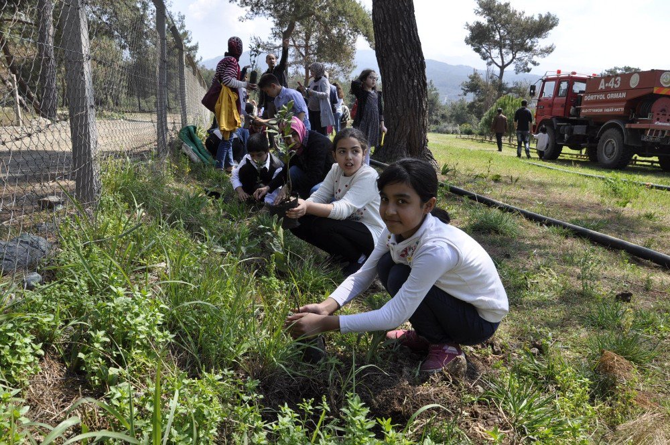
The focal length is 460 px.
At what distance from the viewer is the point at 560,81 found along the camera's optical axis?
1341cm

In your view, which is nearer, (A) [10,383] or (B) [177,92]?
(A) [10,383]

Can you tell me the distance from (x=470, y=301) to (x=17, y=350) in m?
1.78

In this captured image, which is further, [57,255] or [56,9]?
[56,9]

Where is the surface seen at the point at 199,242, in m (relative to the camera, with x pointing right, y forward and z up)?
(-0.85, 2.90, -0.12)

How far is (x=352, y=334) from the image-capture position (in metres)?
2.43

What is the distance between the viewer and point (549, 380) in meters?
2.15

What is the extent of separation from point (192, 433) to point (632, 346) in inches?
84.3

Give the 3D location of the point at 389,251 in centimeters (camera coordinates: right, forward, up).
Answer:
(29, 243, -15)

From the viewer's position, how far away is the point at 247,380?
1.87 metres

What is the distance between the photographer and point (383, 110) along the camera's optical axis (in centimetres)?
720

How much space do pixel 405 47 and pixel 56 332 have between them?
5.87 metres

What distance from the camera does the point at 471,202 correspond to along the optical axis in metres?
5.44

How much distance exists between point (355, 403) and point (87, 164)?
2.30 meters

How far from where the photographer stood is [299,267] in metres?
3.02

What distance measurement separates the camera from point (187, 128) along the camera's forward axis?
20.9 ft

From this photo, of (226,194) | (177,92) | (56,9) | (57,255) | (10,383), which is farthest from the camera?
(177,92)

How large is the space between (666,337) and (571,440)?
130cm

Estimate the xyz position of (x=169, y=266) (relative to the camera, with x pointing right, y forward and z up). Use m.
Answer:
(-0.80, 2.22, -0.21)

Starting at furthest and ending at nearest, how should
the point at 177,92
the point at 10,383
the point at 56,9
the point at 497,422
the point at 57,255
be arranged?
1. the point at 177,92
2. the point at 56,9
3. the point at 57,255
4. the point at 497,422
5. the point at 10,383

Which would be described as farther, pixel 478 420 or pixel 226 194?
pixel 226 194

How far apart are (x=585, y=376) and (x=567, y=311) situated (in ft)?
2.48

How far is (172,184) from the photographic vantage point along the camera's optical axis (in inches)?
177
